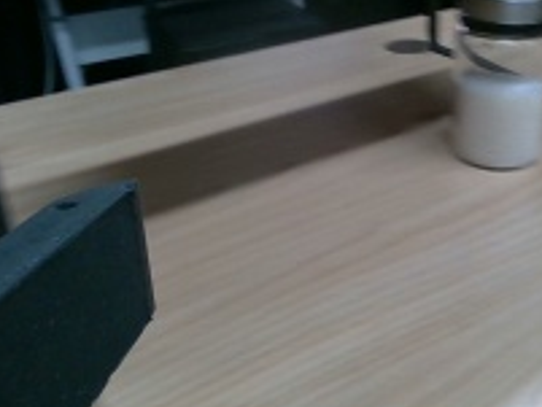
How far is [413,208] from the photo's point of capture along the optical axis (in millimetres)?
249

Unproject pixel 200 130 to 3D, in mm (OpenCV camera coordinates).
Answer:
(-38, -41, 337)

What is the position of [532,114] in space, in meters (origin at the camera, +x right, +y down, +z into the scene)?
(0.122, -0.041, 0.257)

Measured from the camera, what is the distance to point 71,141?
340 millimetres

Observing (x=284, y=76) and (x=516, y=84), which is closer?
(x=516, y=84)

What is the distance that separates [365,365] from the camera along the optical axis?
179 millimetres

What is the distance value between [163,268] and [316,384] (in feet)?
0.272

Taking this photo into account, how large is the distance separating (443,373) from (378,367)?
2.0 centimetres

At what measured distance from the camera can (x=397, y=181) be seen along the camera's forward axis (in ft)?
0.882

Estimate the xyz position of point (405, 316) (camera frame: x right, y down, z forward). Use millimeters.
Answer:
(45, 38, 194)

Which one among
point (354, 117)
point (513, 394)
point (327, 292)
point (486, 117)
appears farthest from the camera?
point (354, 117)

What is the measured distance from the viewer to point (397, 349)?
18.3 cm

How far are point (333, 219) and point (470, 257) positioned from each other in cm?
6.0

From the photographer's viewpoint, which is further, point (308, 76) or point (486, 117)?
point (308, 76)

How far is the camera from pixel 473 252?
21.9cm

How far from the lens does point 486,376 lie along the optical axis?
0.169 metres

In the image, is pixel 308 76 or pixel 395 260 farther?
pixel 308 76

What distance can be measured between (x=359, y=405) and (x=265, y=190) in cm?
12.7

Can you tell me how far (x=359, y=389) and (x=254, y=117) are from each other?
0.675 feet

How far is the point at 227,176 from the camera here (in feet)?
0.943

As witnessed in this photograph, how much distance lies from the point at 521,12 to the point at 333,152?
0.114m

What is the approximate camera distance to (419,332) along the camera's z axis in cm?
18.7

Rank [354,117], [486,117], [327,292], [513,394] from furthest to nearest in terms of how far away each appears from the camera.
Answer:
[354,117]
[486,117]
[327,292]
[513,394]
